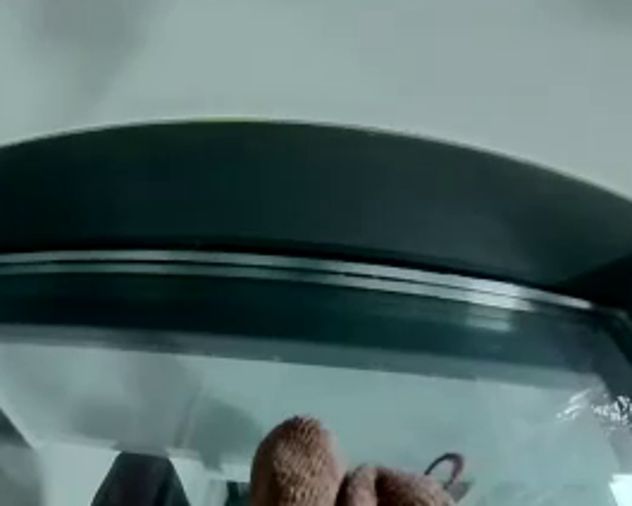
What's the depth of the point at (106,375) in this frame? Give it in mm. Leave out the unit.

395

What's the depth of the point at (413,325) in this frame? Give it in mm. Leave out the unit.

335

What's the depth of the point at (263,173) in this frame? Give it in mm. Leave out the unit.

288

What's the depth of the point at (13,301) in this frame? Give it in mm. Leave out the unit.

328

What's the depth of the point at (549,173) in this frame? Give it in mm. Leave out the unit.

268

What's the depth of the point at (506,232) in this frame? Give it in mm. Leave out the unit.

292

